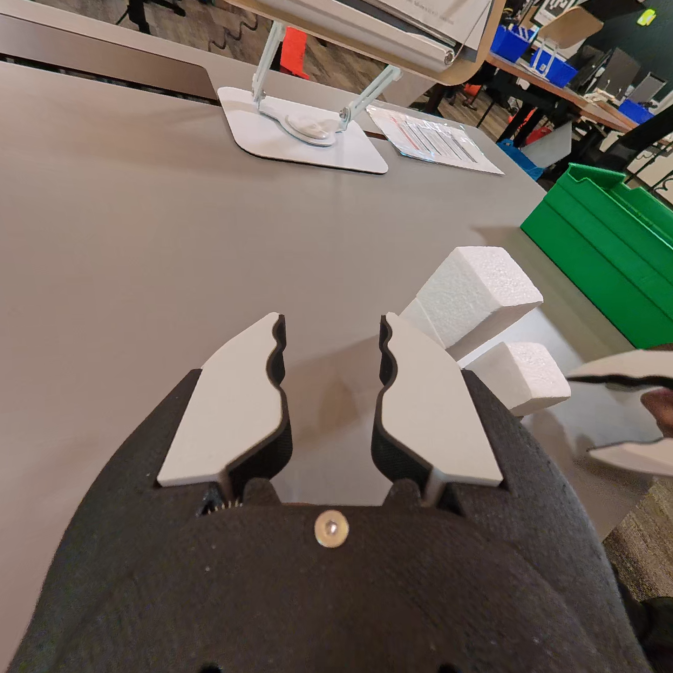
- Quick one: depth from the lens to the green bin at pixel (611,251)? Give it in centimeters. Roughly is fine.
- 39cm
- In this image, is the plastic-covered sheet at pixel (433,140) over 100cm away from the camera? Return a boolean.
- false
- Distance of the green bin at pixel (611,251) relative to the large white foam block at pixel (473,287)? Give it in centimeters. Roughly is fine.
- 37cm
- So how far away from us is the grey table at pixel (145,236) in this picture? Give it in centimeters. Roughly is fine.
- 23cm
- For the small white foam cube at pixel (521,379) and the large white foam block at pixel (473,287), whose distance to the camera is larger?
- the small white foam cube
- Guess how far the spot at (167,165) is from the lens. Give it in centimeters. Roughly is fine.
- 28cm
